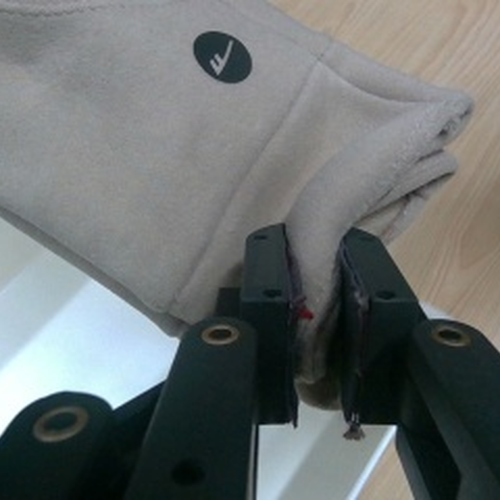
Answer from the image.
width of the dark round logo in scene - 0.021 meters.
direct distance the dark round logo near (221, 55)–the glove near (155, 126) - 0.036 meters.
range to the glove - 0.134 meters.
